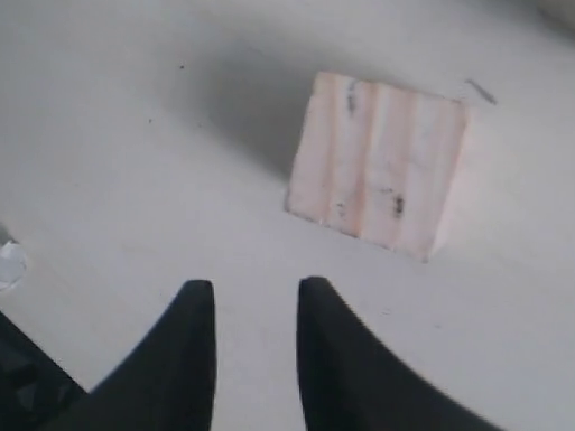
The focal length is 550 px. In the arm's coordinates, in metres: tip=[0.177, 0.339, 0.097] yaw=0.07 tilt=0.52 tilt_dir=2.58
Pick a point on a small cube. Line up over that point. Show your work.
Small cube: pixel (379, 149)
Where the gripper would land: (366, 235)
Gap right in the image ≈ 0.013 m
Gap up in the image ≈ 0.037 m
Image right, in the arm's axes = (cos(yaw), sin(yaw)) = (cos(0.07), sin(0.07)) = (0.998, 0.070)
Image up, in the arm's axes = (-sin(yaw), cos(yaw)) = (-0.070, 0.998)
Move = gap right × image right + gap up × image up = 0.013 × (0.998, 0.070) + 0.037 × (-0.070, 0.998) = (0.010, 0.038) m
New position = tip + move = (0.177, 0.339) + (0.010, 0.038) = (0.187, 0.377) m
Distance to move = √(0.010² + 0.038²) = 0.039 m
Lined up before moving (within 0.02 m)? 0.039 ≥ 0.02, so no
